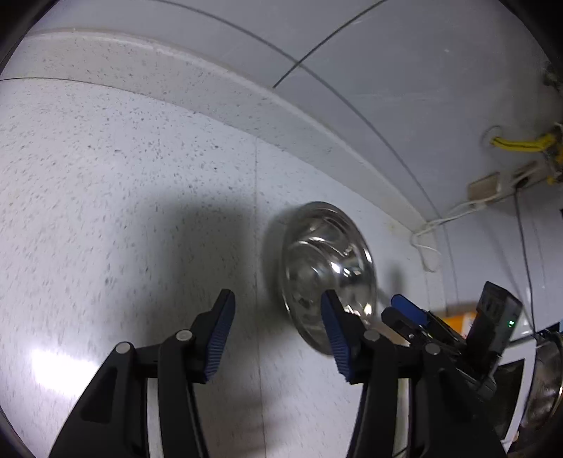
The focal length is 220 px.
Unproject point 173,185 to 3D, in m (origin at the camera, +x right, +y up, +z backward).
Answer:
(-0.067, 0.033, -0.123)

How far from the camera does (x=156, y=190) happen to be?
0.376ft

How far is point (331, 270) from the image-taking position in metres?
0.20

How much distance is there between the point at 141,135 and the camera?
0.371 ft

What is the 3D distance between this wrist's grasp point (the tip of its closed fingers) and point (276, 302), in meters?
0.03

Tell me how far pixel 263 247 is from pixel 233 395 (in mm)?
107

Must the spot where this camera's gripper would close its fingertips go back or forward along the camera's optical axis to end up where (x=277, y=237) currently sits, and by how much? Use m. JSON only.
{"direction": "forward", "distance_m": 0.040}

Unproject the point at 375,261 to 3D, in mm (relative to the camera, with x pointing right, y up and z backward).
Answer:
(135, -35, -281)

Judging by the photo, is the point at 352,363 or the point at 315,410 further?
the point at 315,410

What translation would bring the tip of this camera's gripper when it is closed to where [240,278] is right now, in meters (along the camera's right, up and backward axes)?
(-0.025, 0.007, -0.009)

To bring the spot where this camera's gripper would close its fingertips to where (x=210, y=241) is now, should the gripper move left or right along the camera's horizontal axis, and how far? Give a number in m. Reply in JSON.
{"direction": "left", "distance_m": 0.043}

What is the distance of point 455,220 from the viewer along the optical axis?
451 mm

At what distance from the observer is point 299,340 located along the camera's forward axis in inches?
6.14

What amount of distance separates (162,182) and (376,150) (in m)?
0.23

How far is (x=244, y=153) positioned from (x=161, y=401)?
17.4cm

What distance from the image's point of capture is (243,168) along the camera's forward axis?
0.17 meters

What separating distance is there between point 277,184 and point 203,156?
0.231ft

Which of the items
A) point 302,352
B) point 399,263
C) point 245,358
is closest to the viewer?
point 245,358

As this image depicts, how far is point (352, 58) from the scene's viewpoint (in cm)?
11.5

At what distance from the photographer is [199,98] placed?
129mm

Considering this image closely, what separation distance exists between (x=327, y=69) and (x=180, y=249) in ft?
0.55

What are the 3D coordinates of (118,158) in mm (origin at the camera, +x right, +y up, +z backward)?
(-99, 48, -100)

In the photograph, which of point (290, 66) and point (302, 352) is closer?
point (290, 66)

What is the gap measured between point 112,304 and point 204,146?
0.407ft

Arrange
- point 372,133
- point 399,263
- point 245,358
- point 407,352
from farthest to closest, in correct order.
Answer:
point 399,263
point 372,133
point 245,358
point 407,352

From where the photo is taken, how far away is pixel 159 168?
0.390 ft

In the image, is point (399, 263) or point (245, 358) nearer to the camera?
point (245, 358)
